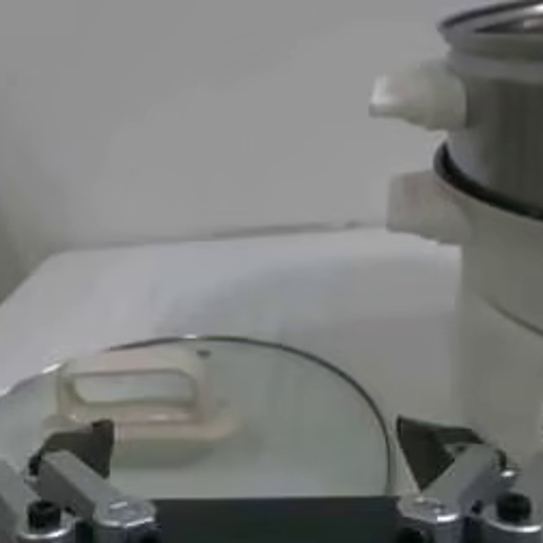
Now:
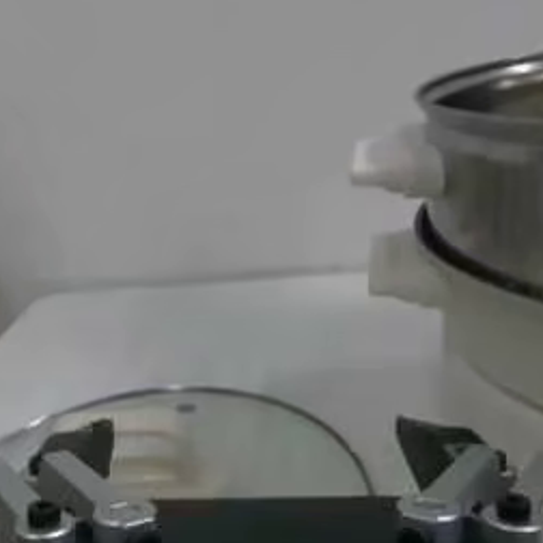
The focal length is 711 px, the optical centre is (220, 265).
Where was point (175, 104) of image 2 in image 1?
[190, 56]
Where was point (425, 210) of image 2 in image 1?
[446, 147]
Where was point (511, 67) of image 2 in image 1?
[538, 7]
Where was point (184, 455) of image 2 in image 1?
[199, 397]
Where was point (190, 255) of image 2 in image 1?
[204, 211]
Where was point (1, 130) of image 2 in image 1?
[14, 83]
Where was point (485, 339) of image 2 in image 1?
[506, 272]
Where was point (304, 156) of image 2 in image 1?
[321, 109]
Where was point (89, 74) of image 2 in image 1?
[103, 25]
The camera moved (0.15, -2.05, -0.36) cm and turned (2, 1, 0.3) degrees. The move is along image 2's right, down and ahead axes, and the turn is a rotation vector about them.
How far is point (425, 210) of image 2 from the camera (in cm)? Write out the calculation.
Same point in image 1: (446, 147)
Lens distortion: small
Corrected for the turn = (446, 147) rotated by (-2, -1, -0.3) degrees = (431, 172)
Parallax in y = 172 - 210 = -38 px
Pixels from centre = 172 - 265 = -93 px
Depth = (focal length * move down - pixels from centre * move ahead) / parallax = (711 * (-2.05) - (-93) * (-0.36)) / (-38) = (-1457.55 - 33.48) / (-38) = -1491.03 / (-38) = 39.2 cm
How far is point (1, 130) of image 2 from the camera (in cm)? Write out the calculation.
Same point in image 1: (14, 83)
Lens distortion: small
Corrected for the turn = (14, 83) rotated by (-2, -1, -0.3) degrees = (1, 109)
Parallax in y = 109 - 130 = -21 px
Pixels from centre = 109 - 265 = -156 px
Depth = (focal length * move down - pixels from centre * move ahead) / parallax = (711 * (-2.05) - (-156) * (-0.36)) / (-21) = (-1457.55 - 56.16) / (-21) = -1513.71 / (-21) = 72.1 cm
